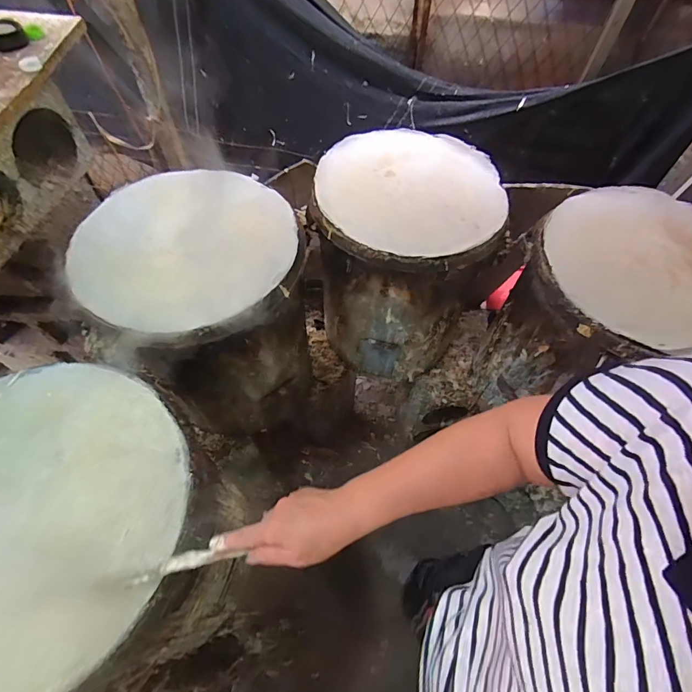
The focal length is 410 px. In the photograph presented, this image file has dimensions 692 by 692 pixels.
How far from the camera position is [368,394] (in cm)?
149.8

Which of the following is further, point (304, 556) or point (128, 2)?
point (128, 2)

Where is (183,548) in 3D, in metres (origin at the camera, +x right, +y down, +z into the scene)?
(-0.179, 0.223, 0.479)

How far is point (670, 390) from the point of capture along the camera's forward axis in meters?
0.239

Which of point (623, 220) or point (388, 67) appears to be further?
point (388, 67)

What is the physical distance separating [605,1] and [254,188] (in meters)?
1.308

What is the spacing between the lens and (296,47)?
4.049 feet

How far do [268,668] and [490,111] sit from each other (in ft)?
5.671

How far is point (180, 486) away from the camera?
51.2 centimetres

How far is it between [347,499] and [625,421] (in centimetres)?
26.9

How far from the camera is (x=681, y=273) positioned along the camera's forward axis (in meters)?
0.697

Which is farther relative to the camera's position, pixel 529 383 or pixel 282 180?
pixel 282 180

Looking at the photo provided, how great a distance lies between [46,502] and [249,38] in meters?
1.354

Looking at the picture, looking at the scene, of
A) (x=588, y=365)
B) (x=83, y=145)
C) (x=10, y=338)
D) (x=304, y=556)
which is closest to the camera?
(x=304, y=556)

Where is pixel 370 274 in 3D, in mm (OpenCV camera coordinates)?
(49, -138, 780)

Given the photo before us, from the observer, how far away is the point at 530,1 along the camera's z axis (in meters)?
1.173

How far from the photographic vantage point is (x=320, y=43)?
1225 millimetres

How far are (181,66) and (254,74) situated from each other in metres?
0.256

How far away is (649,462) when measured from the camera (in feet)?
0.781

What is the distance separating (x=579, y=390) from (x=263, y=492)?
3.783 ft

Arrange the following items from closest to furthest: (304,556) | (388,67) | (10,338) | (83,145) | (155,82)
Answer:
(304,556)
(83,145)
(155,82)
(10,338)
(388,67)

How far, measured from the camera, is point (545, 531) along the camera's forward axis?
0.336m

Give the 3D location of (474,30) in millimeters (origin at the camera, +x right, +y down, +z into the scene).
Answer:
(419, -1023, 1274)
